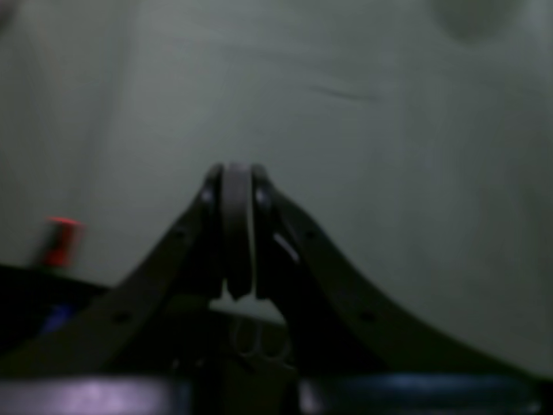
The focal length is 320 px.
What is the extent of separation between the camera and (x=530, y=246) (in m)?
0.229

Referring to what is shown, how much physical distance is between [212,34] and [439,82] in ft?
0.598

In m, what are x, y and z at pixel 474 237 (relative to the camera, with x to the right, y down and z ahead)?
(0.134, 0.021, 0.228)

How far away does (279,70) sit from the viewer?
0.249 metres

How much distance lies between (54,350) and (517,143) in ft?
0.983

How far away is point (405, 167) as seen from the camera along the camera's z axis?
238 millimetres

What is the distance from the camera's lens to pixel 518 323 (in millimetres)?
217

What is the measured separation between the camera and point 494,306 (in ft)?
0.717

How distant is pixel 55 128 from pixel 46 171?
0.034 metres

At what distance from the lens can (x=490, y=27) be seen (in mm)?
272

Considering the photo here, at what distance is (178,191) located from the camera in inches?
8.73

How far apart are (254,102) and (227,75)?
0.032m

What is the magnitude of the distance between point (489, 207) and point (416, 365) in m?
0.224

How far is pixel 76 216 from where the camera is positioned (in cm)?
21.3

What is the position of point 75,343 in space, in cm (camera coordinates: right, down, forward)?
(-3.4, 2.3, 5.0)

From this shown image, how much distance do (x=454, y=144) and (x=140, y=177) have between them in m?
0.231

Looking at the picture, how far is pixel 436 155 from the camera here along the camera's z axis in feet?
0.792

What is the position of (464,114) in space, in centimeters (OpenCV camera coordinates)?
(14.0, -7.0, 25.1)
